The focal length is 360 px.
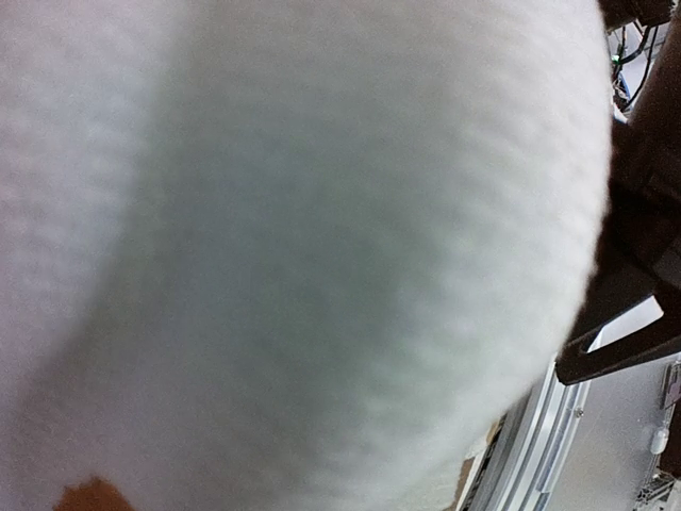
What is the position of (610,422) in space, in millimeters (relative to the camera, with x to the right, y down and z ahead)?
(332, 204, 306)

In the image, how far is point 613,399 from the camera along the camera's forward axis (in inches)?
12.06

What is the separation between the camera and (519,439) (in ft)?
0.81

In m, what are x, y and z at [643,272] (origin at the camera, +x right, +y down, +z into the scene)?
(0.079, 0.006, 0.068)

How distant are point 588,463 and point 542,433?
0.458 ft

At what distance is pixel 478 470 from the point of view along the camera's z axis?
0.24m

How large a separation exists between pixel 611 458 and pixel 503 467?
0.25 meters

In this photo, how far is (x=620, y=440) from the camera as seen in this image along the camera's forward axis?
1.059 ft

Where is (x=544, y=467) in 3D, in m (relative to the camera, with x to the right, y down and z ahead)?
(0.199, 0.202, 0.253)

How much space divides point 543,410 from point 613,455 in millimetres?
234

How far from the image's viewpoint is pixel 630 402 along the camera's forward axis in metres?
0.33

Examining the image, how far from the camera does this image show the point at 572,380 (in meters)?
0.13

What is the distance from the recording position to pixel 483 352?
7.7cm

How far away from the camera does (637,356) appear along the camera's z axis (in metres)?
0.10

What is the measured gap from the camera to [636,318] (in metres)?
0.33
